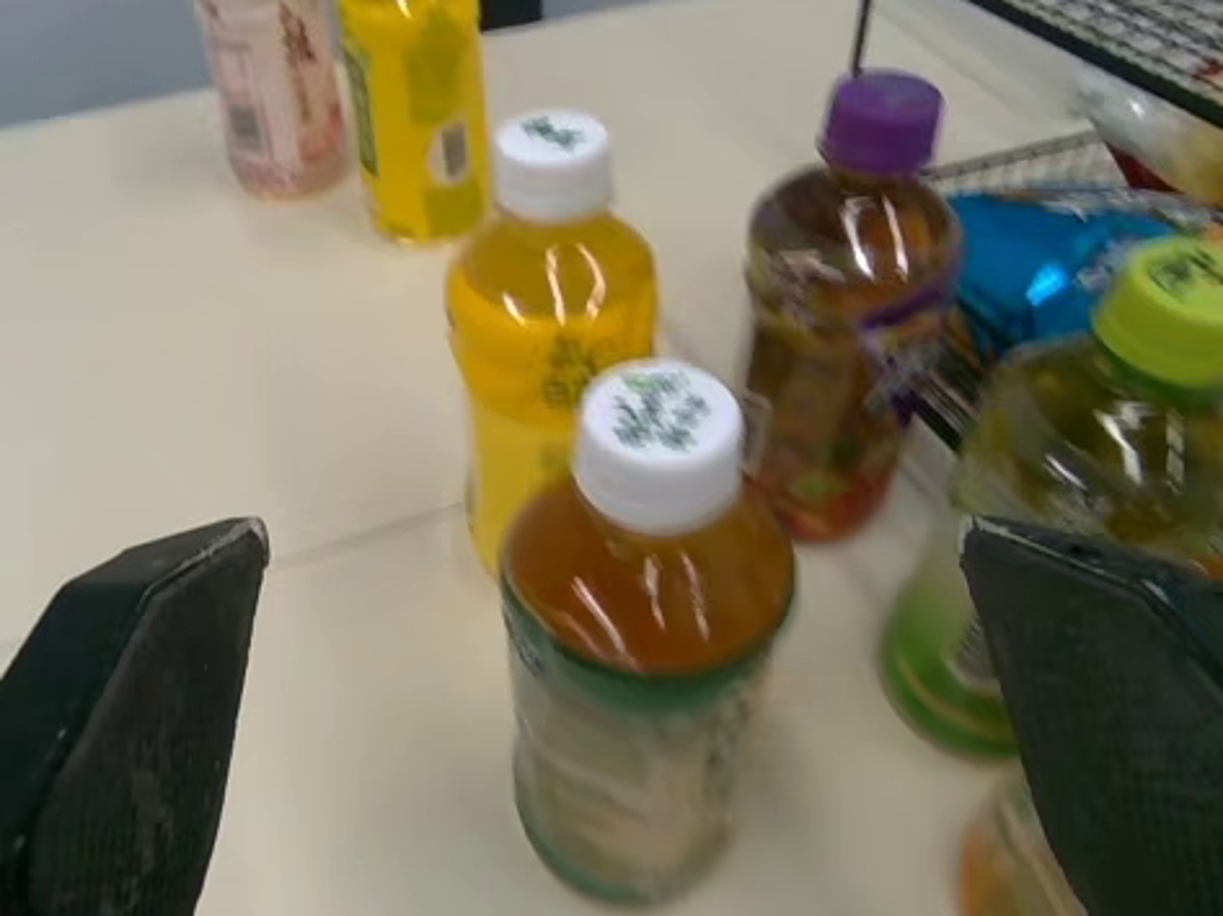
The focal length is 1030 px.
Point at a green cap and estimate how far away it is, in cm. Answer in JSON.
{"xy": [1188, 309], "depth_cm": 20.2}
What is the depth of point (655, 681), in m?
0.20
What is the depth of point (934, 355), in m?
0.31
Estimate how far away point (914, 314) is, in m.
0.29
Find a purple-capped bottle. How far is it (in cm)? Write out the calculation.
Pixel: (854, 244)
Edges: (752, 303), (949, 307)
Size in the image = sqrt((949 - 752)^2 + (307 - 303)^2) = 197 px
Actual size: about 5.5 cm
Depth = focal length * actual size / size in the image = 1030 * 5.5 / 197 = 28.8 cm
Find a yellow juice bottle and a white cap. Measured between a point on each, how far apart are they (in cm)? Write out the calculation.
Yellow juice bottle: pixel (412, 55), depth: about 42.9 cm
White cap: pixel (660, 436), depth: about 18.5 cm
Offset in the image plane: about 18.0 cm
Depth offset = 42.9 - 18.5 = 24.4 cm
Total distance = sqrt(offset in the image plane^2 + depth offset^2) = sqrt(18.0^2 + 24.4^2) = 30.3 cm
